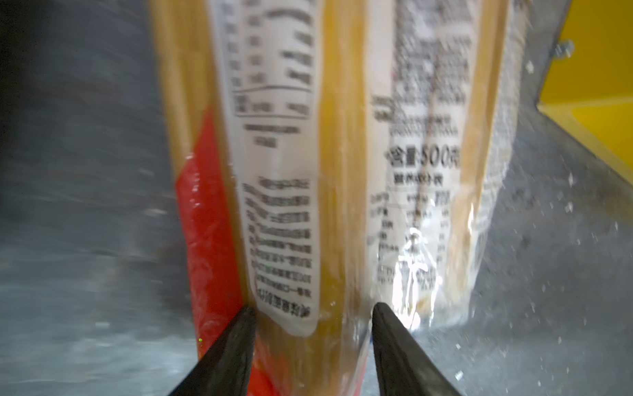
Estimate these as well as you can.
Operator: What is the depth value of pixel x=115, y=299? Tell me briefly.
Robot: Maybe 89 millimetres.
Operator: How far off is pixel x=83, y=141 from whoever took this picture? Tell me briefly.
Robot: Pixel x=83, y=141 sits about 76 millimetres away.
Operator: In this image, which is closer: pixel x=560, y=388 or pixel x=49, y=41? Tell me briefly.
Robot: It's pixel x=49, y=41.
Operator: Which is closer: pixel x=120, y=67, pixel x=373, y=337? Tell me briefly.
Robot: The closer one is pixel x=120, y=67.
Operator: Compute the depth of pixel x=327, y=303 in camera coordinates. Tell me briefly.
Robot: 82 millimetres or so.
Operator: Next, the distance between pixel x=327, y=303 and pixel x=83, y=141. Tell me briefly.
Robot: I get 98 millimetres.
